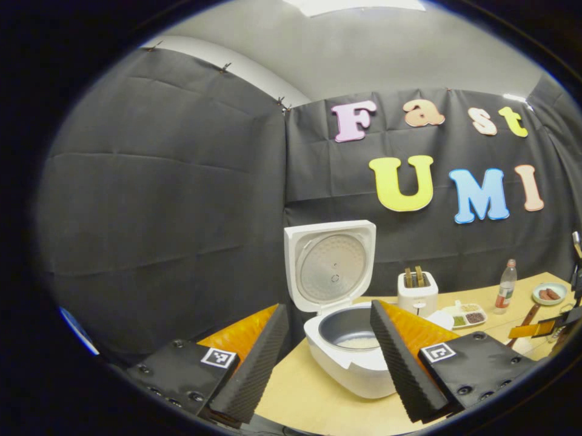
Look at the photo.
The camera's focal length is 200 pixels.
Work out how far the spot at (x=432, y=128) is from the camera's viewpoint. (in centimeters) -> 75.9 centimeters.
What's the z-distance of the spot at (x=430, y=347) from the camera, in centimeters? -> 5.3 centimeters.
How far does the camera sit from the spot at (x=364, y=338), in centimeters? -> 44.5 centimeters.
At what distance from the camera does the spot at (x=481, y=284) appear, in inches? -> 22.5 inches.
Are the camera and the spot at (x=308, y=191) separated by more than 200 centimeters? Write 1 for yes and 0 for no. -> 0
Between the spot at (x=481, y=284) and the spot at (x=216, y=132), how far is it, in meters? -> 1.616 meters.
